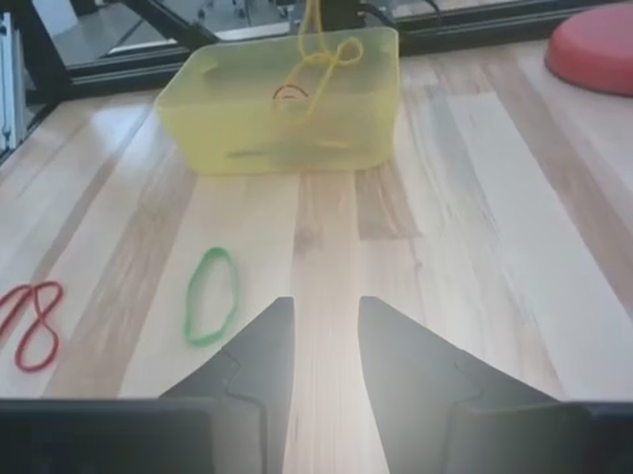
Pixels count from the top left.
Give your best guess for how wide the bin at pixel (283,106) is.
Looks like 18.1 cm.
